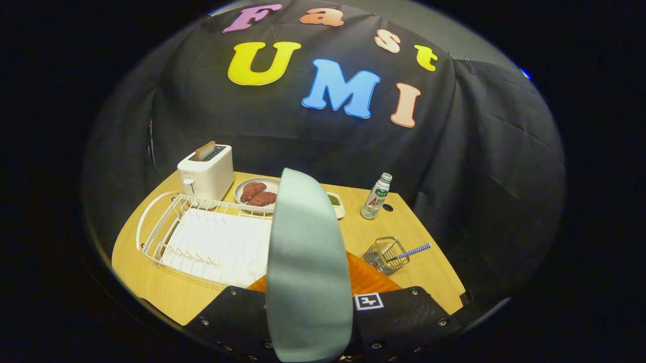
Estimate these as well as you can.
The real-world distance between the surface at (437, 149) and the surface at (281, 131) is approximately 37.2 inches.
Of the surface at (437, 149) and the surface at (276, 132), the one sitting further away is the surface at (437, 149).
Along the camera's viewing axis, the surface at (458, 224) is 26.8 inches out.
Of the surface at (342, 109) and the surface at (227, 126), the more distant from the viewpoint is the surface at (342, 109).
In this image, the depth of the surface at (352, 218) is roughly 22.6 inches.
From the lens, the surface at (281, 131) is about 26.6 inches away.
